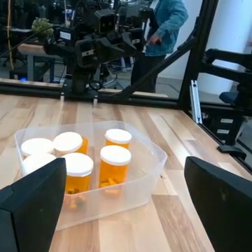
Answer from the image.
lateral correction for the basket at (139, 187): right
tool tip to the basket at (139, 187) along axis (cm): 18.0
